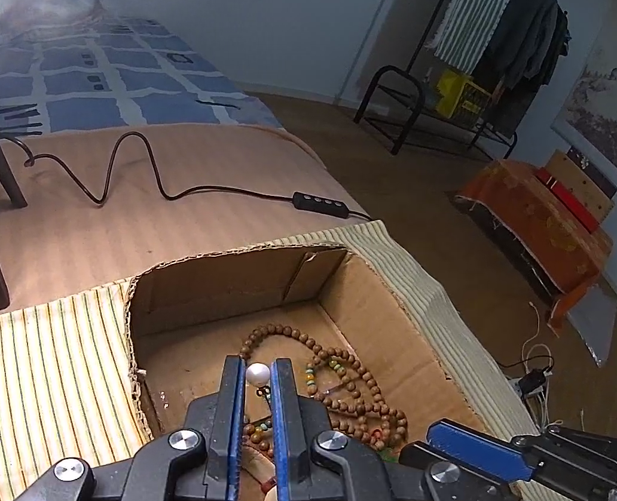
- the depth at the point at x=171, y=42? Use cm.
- The depth is 88.5 centimetres.
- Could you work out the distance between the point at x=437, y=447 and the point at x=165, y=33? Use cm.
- Straight line: 122.6 centimetres.
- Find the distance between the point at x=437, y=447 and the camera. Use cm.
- Estimated at 15.9 centimetres.
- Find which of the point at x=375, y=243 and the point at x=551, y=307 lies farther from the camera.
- The point at x=551, y=307, I'd say.
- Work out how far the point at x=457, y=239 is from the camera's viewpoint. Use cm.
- 133.1 centimetres, roughly.
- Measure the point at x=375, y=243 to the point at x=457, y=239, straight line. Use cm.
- Looks like 104.3 centimetres.
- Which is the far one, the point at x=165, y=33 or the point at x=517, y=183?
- The point at x=517, y=183 lies farther out.
